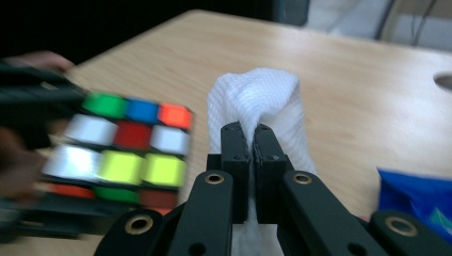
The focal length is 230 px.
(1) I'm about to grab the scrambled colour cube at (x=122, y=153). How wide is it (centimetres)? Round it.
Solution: 5 cm
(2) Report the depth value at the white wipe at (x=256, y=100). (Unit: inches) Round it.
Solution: 5 in
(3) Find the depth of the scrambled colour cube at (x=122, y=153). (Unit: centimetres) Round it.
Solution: 11 cm
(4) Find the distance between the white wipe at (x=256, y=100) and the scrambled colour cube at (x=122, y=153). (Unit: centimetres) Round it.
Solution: 7 cm
